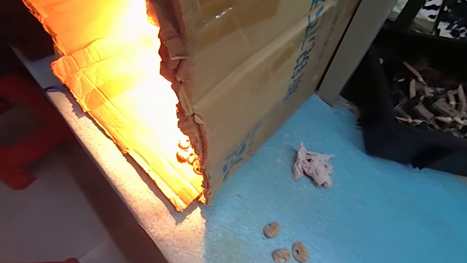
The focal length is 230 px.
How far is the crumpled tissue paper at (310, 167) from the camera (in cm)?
37.2
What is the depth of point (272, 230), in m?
0.321
